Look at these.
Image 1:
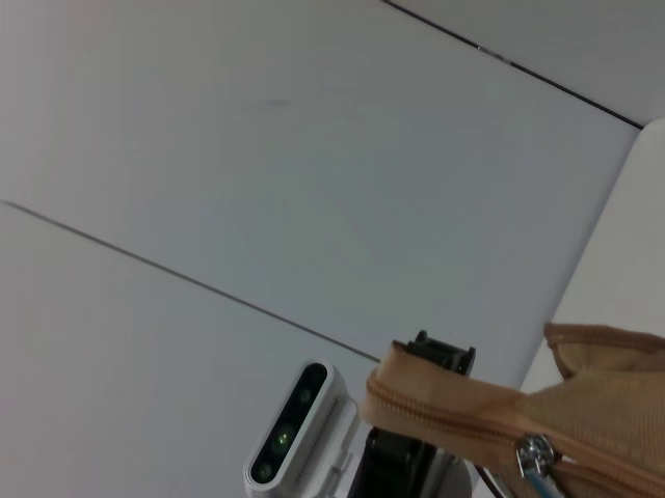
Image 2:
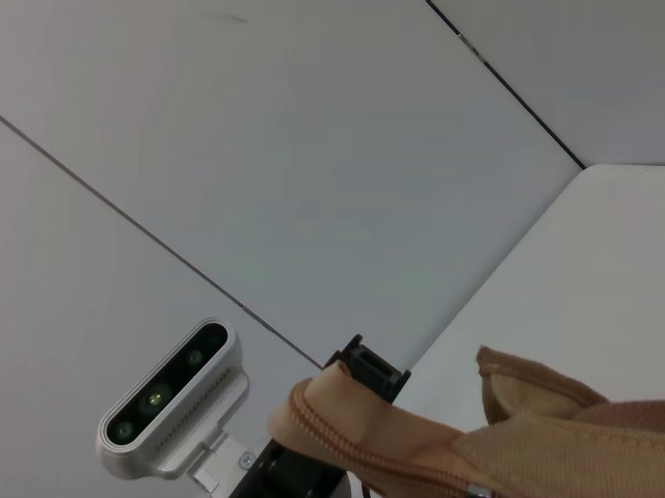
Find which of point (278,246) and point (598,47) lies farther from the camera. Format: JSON {"result": "point (278,246)"}
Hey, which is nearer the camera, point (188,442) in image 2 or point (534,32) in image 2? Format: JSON {"result": "point (188,442) in image 2"}
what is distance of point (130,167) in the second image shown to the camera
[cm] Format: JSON {"result_cm": 68.6}
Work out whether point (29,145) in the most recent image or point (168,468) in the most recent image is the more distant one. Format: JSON {"result": "point (29,145) in the most recent image"}
